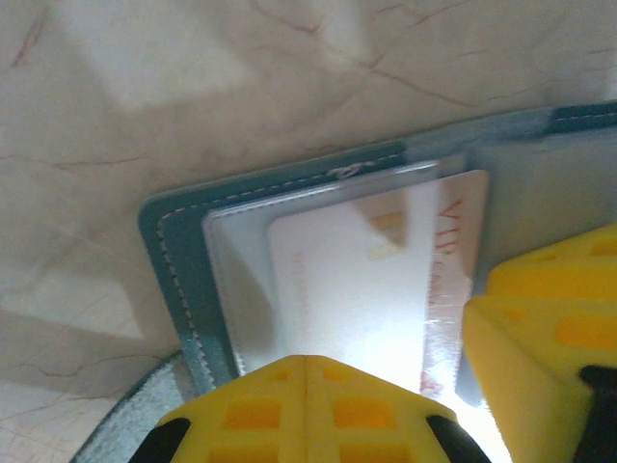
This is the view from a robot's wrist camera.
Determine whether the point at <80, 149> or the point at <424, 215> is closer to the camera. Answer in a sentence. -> The point at <80, 149> is closer.
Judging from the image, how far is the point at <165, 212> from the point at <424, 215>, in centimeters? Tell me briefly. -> Just about 5.9 centimetres.
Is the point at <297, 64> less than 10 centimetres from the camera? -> Yes
